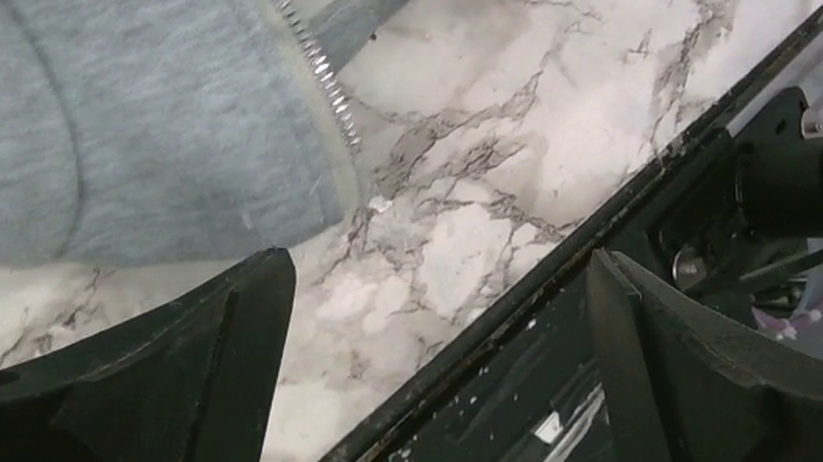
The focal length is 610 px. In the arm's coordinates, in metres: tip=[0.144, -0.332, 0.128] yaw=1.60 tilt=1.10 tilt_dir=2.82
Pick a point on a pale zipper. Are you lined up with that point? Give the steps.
Pale zipper: pixel (308, 39)
Spot straight below the gripper: (288, 263)
Offset right in the image: about -0.027 m, after correcting for the viewing angle (in raw pixels, the point is right of the landing spot)
Offset up in the image: about 0.059 m
Image right, in the arm's axes = (cos(yaw), sin(yaw)) = (cos(1.60), sin(1.60)) = (-0.029, 1.000)
Image up, in the arm's axes = (-sin(yaw), cos(yaw)) = (-1.000, -0.029)
Move = offset right * image right + offset up * image up = -0.027 * (-0.029, 1.000) + 0.059 * (-1.000, -0.029) = (-0.058, -0.029) m
New position = tip + move = (0.144, -0.332) + (-0.058, -0.029) = (0.086, -0.361) m
Length of the move = sqrt((-0.058)^2 + (-0.029)^2) = 0.065 m
Lined up (within 0.02 m)? 0.065 >= 0.02, so no
